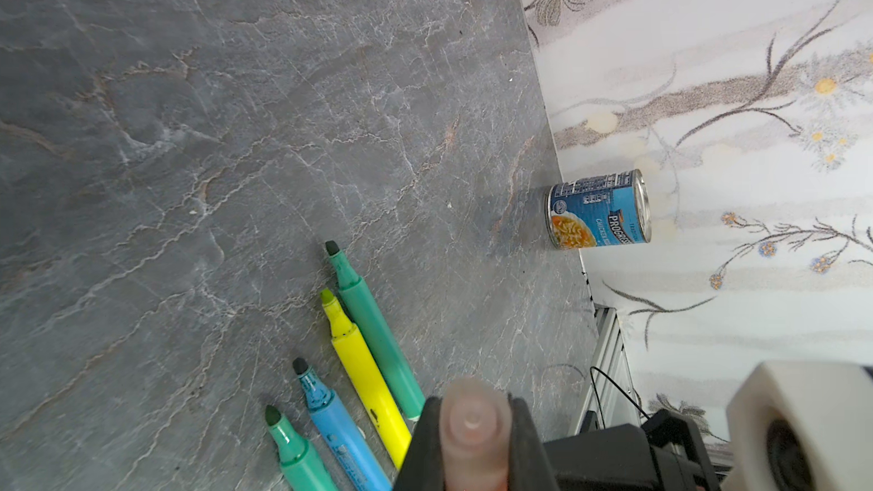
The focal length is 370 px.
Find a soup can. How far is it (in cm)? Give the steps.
Position in the image: (597, 208)
Opposite edges: (546, 214), (648, 205)
Size in the image = sqrt((648 - 546)^2 + (214 - 205)^2) = 102 px
Physical size ≈ 11.7 cm
Depth = focal length * physical size / size in the image = 370 * 11.7 / 102 = 42.4 cm
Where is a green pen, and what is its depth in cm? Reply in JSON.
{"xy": [362, 308], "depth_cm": 21.2}
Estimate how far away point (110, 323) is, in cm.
13.4
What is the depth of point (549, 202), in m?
0.476
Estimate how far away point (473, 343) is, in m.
0.315
